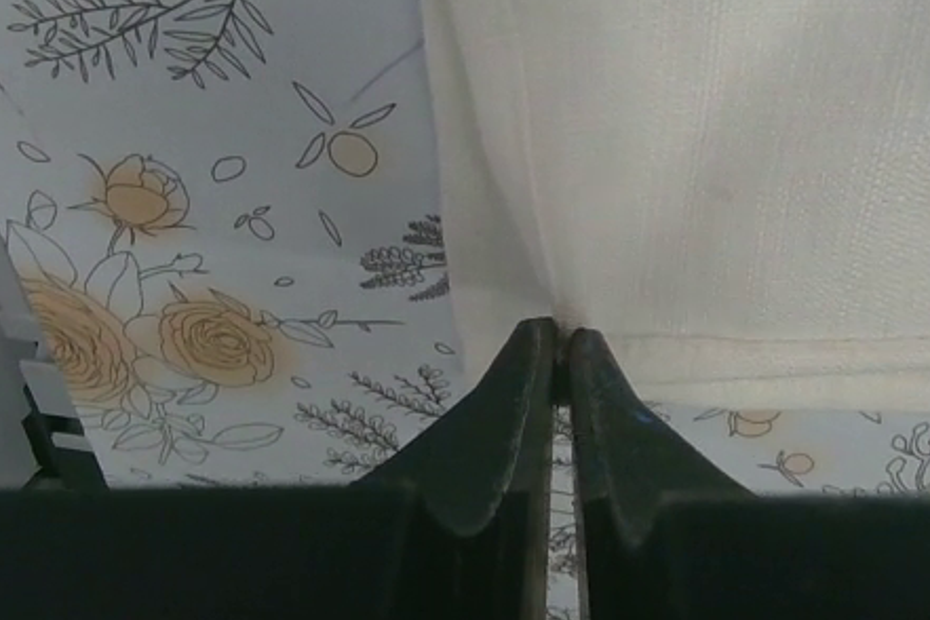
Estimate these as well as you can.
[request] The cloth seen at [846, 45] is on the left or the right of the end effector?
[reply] right
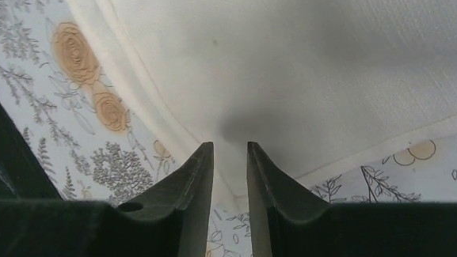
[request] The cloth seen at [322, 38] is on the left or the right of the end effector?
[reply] right
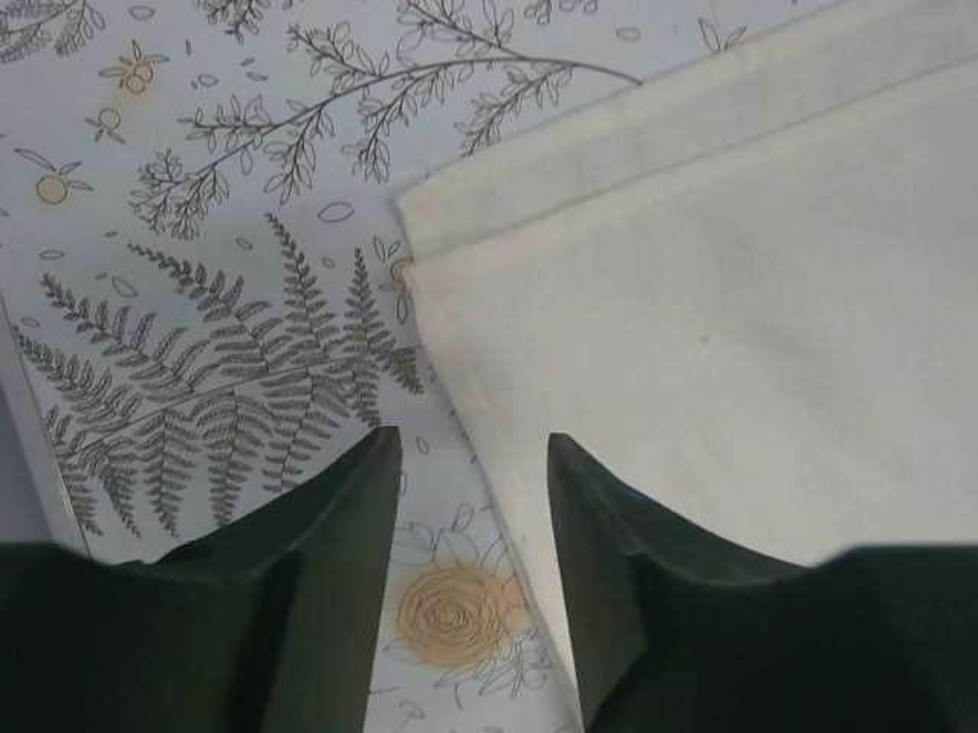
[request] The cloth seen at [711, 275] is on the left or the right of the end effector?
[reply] right
